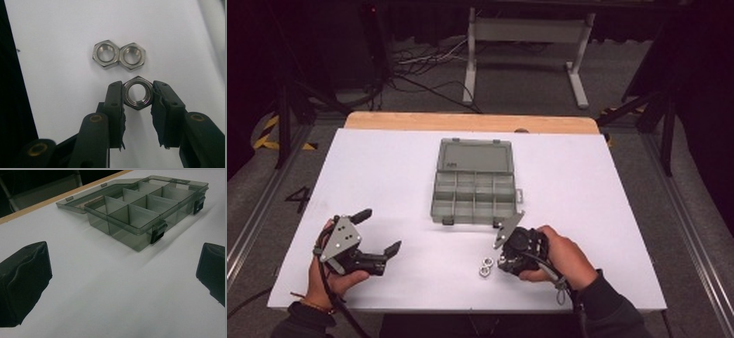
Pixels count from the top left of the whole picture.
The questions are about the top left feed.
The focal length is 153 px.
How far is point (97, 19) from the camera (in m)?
0.137
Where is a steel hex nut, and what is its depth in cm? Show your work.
Location: (137, 104)
Edge pixels: (137, 76), (137, 110)
Size in pixels = 110 - 76 = 34 px
Actual size ~ 2.2 cm
Depth = focal length * actual size / size in pixels = 153 * 2.2 / 34 = 9.9 cm
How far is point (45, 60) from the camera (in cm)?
13.3
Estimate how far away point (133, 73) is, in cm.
13.4
